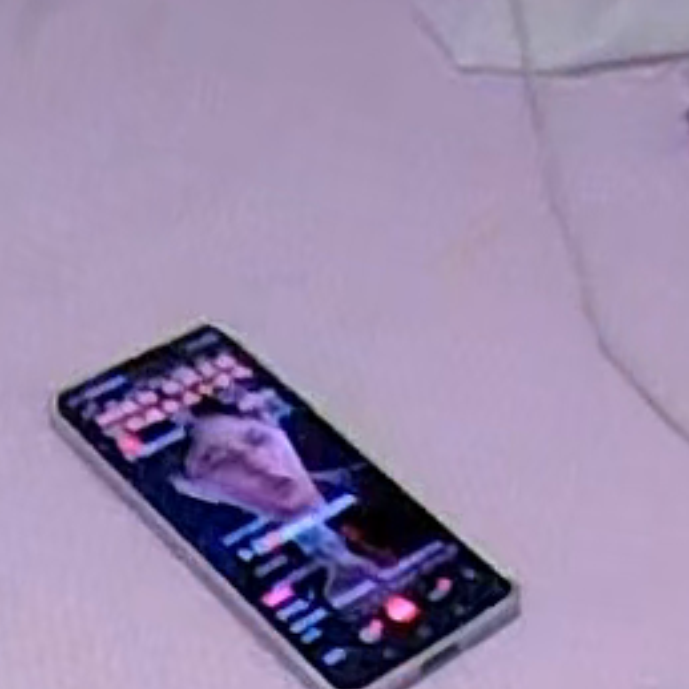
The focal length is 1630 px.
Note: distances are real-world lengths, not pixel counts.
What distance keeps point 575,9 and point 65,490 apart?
0.46 metres

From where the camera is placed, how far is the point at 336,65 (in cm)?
81.1

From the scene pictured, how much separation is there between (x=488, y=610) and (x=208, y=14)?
0.41 meters

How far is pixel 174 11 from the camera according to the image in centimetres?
82.0

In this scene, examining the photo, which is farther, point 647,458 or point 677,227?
point 677,227

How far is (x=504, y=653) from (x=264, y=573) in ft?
0.26

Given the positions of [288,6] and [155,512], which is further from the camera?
[288,6]

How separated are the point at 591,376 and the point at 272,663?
192mm

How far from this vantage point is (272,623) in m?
0.50

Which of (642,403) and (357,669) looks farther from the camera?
(642,403)

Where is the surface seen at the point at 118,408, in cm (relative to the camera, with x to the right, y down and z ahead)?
(-7.9, 2.2, 56.3)

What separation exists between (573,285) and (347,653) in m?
0.21

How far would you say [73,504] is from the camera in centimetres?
54.0

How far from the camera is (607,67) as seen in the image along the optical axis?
2.680ft

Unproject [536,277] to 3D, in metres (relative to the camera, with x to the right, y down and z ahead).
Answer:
(0.075, -0.026, 0.650)

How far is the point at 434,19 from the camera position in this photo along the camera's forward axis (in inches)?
31.74

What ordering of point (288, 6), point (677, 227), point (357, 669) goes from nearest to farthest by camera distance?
1. point (357, 669)
2. point (677, 227)
3. point (288, 6)

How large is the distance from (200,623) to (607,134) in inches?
13.68

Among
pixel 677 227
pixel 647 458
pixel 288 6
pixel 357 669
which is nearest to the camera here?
pixel 357 669

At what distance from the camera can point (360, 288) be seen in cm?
63.3

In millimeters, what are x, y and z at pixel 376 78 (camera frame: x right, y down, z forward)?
(15, -127, 803)

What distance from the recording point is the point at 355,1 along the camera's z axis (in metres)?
0.80

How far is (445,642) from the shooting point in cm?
50.1
